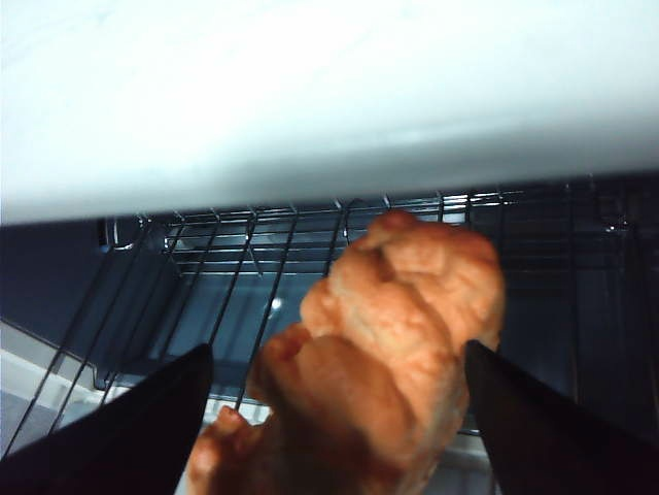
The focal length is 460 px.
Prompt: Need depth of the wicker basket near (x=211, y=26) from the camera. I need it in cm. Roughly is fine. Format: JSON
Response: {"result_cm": null}

